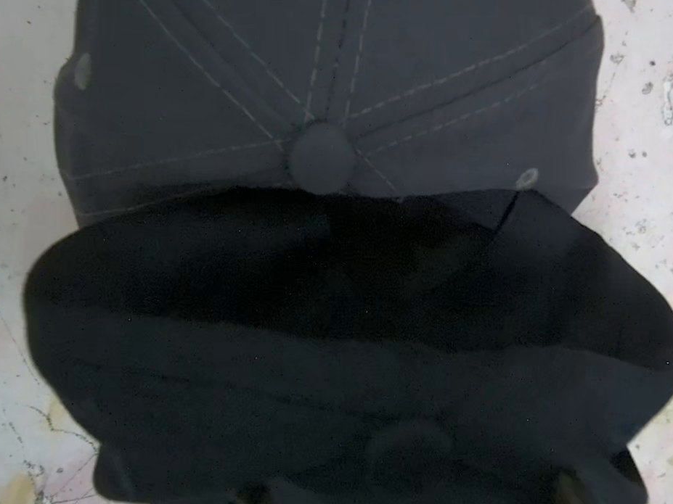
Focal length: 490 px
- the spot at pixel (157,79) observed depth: 11.9 cm
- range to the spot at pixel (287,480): 9.5 cm
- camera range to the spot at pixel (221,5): 10.9 cm
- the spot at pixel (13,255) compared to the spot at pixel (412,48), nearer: the spot at pixel (412,48)
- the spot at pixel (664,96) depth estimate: 21.1 cm
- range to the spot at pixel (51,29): 21.7 cm
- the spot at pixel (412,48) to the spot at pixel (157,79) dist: 5.9 cm
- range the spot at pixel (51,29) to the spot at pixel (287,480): 20.4 cm
